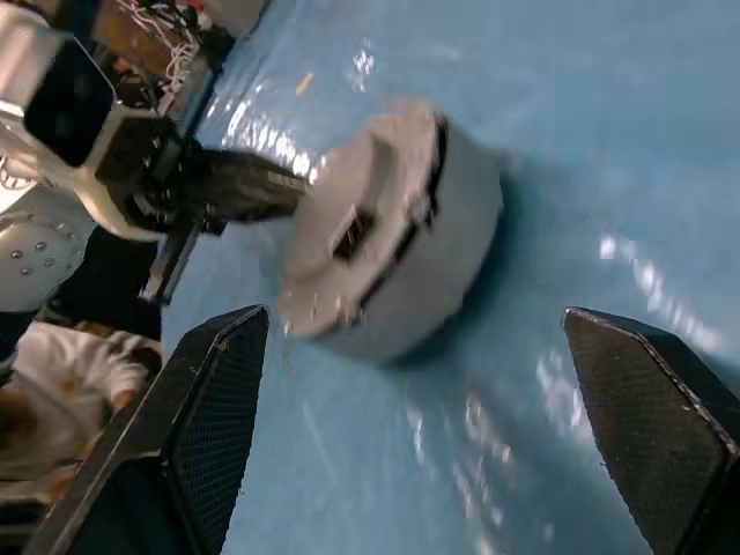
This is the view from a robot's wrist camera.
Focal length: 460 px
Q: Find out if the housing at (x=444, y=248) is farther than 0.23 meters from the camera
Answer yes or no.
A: no
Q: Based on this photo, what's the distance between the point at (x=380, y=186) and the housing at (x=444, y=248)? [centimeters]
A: 3.0 centimeters
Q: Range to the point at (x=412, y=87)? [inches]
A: 10.2 inches
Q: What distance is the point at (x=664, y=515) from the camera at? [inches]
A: 2.7 inches
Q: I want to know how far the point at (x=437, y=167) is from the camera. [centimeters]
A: 13.7 centimeters
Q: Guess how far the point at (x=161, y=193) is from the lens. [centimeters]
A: 21.7 centimeters
